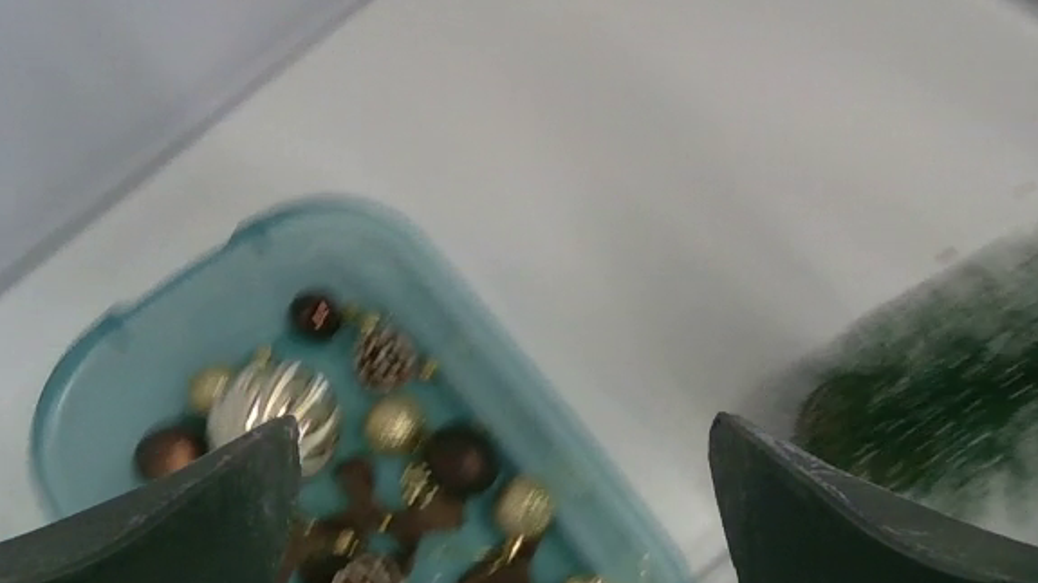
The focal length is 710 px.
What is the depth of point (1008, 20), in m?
0.562
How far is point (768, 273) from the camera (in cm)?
49.7
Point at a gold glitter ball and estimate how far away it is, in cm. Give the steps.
Location: (524, 511)
Opposite edges: (500, 496), (550, 521)
Apparent size = sqrt((550 - 500)**2 + (521 - 496)**2) = 56 px
Real size ~ 3.3 cm
Depth = focal length * real size / apparent size = 710 * 3.3 / 56 = 41.8 cm
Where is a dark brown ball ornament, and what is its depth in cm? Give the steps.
Location: (315, 316)
Opposite edges: (296, 297), (333, 334)
Apparent size = sqrt((333 - 296)**2 + (334 - 297)**2) = 52 px
Real size ~ 3.4 cm
Depth = focal length * real size / apparent size = 710 * 3.4 / 52 = 46.4 cm
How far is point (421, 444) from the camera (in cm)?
44.4
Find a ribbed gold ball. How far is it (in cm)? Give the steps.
Location: (394, 421)
Opposite edges: (365, 423), (425, 423)
Apparent size = 425 - 365 = 60 px
Real size ~ 3.7 cm
Depth = focal length * real size / apparent size = 710 * 3.7 / 60 = 43.8 cm
